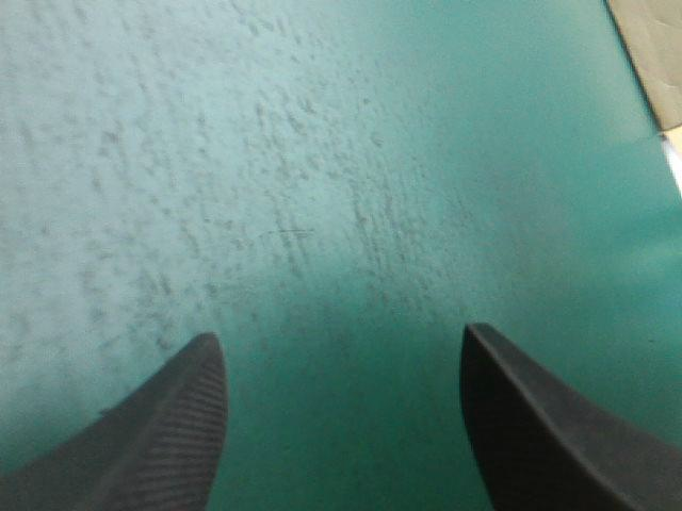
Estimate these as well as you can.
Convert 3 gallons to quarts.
12 quarts
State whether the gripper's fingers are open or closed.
The fingers are open, with a wide gap between them.
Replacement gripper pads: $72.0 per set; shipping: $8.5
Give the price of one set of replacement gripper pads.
$72.0 per set
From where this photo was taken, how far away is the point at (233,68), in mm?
253 millimetres
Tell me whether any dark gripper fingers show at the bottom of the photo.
Yes, two dark fingers show there.
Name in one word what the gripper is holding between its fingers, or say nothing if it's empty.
Nothing
